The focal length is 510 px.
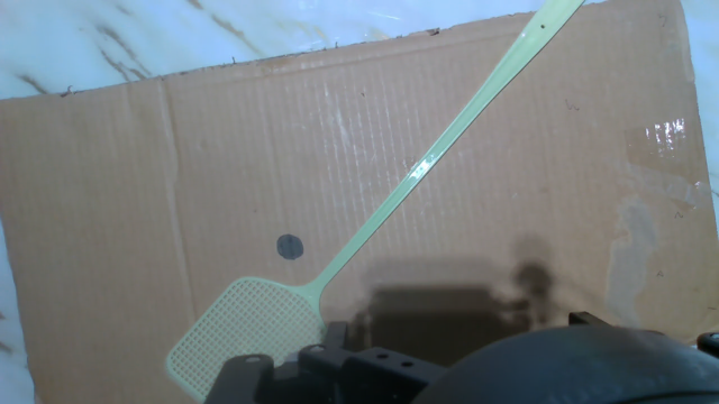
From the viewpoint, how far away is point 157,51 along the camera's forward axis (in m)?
0.42

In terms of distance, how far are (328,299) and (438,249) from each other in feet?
0.33

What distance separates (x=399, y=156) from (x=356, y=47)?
0.10 meters

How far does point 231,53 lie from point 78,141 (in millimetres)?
146

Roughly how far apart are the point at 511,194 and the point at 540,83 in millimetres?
94

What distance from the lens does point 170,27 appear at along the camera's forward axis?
1.387 ft

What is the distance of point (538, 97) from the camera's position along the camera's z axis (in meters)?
0.42

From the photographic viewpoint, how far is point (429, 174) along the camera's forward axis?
42.0 cm

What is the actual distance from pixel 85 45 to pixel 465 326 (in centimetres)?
39.2

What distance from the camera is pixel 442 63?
0.42 m

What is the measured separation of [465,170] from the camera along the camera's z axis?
1.378 ft

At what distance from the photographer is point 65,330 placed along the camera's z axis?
42.4 cm

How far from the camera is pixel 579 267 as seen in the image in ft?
1.38

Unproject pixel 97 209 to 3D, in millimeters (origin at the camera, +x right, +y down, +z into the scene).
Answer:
(-222, 4, 421)

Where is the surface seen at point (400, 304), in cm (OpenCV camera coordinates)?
(2.8, 8.4, 42.3)

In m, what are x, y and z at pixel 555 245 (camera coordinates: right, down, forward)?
(0.156, 0.034, 0.421)

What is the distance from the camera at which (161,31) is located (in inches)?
16.64

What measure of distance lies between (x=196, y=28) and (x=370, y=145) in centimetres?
17.4
